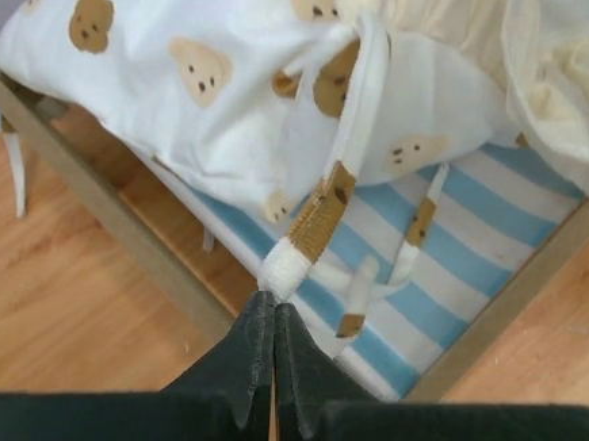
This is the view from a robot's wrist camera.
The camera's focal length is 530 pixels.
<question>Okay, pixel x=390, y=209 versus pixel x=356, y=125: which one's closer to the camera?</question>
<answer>Pixel x=356, y=125 is in front.</answer>
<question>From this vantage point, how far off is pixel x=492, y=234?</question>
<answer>I'd say 0.322 m.</answer>
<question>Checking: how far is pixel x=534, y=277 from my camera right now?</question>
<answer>I'd estimate 0.274 m.</answer>
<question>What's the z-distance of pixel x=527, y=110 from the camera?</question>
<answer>Roughly 0.220 m from the viewpoint.</answer>
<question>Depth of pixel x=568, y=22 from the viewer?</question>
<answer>Estimated at 0.276 m.</answer>
